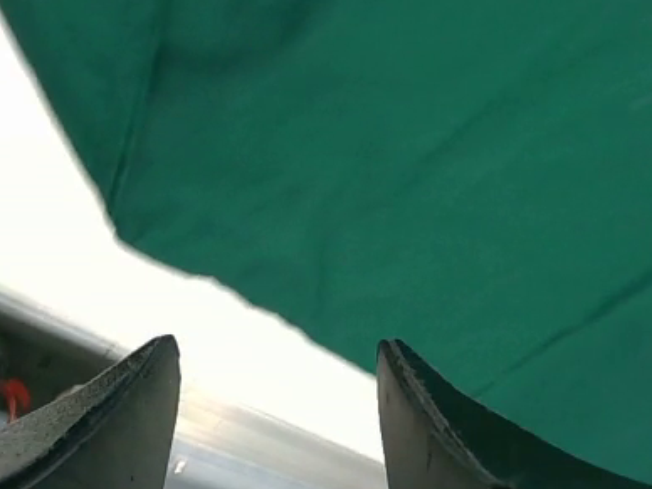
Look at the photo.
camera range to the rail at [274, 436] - 46.2 cm
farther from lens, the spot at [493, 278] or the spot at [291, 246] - the spot at [493, 278]
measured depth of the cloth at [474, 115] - 33.2 cm
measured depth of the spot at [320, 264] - 36.6 cm
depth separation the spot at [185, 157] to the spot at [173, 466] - 15.5 cm
